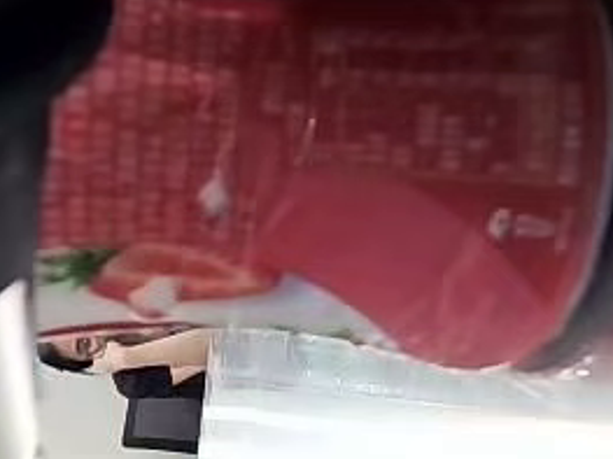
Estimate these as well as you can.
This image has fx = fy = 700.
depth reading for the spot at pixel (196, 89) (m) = 0.081
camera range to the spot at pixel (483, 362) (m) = 0.102
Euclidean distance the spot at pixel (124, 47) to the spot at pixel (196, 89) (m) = 0.010
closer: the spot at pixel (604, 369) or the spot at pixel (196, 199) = spot at pixel (196, 199)
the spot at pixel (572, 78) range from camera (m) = 0.087
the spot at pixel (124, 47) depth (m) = 0.079
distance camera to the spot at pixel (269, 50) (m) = 0.083
